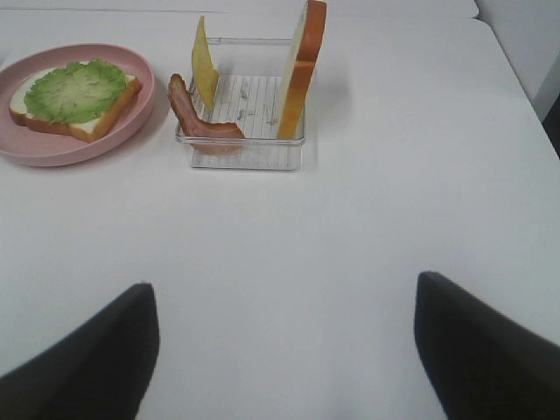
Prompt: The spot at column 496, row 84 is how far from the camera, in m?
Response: Around 0.562m.

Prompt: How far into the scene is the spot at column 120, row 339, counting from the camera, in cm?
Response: Around 9.4cm.

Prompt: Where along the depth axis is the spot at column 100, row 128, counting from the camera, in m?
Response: Around 0.492m.

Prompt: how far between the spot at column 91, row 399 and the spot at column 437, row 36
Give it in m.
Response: Around 0.665m.

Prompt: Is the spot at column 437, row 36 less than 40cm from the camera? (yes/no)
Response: No.

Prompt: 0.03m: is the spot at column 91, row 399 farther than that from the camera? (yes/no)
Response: Yes.

